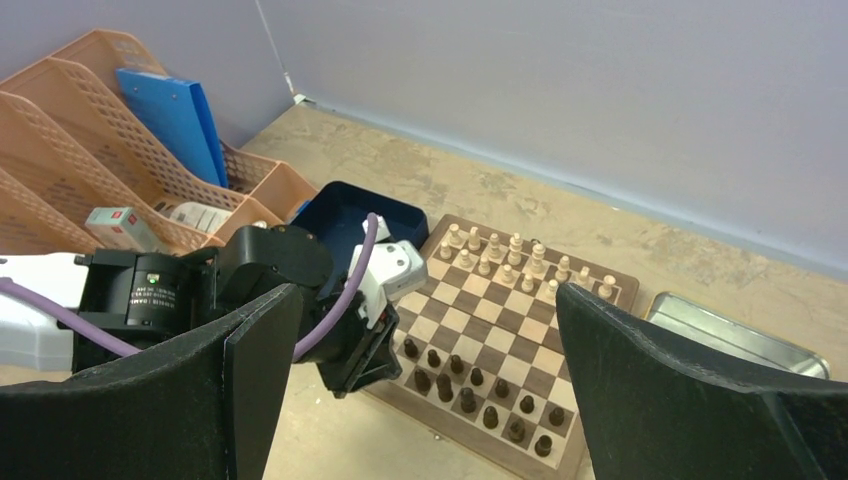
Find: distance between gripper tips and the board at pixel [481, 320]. About 41.4cm.
